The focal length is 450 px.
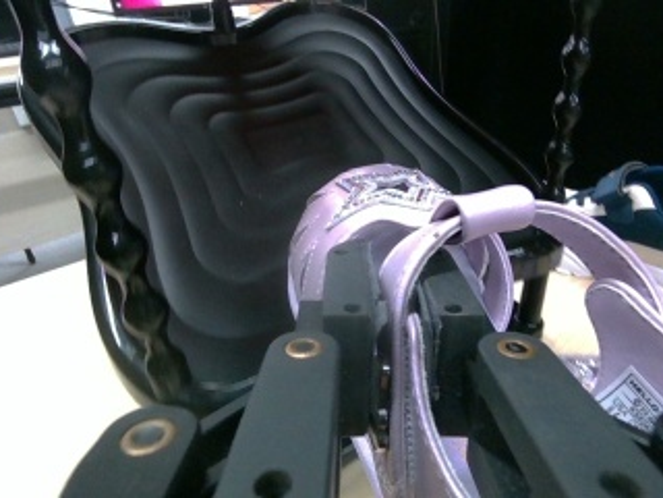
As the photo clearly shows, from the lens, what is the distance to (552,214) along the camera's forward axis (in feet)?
0.340

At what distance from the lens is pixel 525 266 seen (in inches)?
9.99

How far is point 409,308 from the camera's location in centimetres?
8.9

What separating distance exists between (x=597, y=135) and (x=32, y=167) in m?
1.598

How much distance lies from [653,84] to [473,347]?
4.294 ft

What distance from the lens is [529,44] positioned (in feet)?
4.542

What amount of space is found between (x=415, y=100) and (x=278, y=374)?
1.066ft

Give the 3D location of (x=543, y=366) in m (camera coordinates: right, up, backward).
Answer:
(0.032, -0.018, -0.066)

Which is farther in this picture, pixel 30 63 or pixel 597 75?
pixel 597 75

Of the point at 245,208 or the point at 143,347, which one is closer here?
the point at 143,347

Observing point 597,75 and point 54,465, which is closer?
point 54,465

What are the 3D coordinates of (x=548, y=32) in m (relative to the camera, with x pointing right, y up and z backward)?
(0.648, 0.648, -1.320)

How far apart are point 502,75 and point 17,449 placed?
161.3cm

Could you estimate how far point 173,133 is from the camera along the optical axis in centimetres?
28.8

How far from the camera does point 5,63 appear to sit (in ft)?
3.960

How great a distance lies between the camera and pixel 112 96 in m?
0.295

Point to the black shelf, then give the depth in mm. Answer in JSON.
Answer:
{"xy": [245, 164], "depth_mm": 287}

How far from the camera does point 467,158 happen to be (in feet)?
1.055
